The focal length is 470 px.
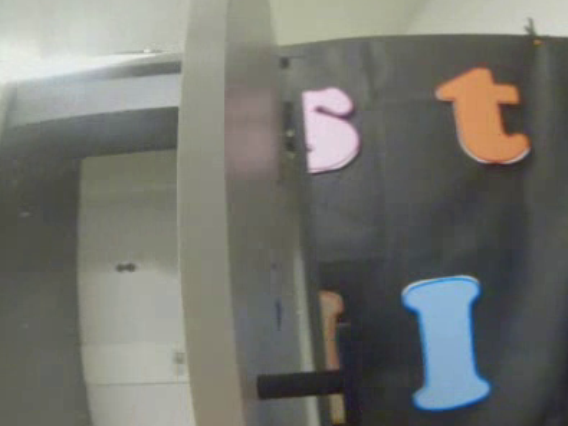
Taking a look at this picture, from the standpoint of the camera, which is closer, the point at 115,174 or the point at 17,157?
the point at 17,157

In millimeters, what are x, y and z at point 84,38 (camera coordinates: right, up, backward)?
(-1061, 1072, -2160)

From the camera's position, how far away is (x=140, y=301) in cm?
74.0

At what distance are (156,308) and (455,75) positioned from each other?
846mm

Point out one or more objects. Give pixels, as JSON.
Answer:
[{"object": "door", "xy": [229, 219]}]

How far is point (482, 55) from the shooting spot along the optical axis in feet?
3.296

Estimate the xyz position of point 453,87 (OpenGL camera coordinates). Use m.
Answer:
(0.369, 0.339, -0.987)

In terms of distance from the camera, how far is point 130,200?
0.797 meters

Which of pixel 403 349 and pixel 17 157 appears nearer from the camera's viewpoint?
pixel 17 157

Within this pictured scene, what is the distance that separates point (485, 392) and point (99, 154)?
88.9 centimetres

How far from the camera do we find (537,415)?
75.5 centimetres

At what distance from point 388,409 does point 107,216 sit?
2.216 ft

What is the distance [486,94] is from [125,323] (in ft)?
2.985

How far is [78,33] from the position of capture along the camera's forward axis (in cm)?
211.2

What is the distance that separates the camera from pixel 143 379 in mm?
696

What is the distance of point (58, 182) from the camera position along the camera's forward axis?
2.292ft

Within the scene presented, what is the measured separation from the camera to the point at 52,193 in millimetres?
673
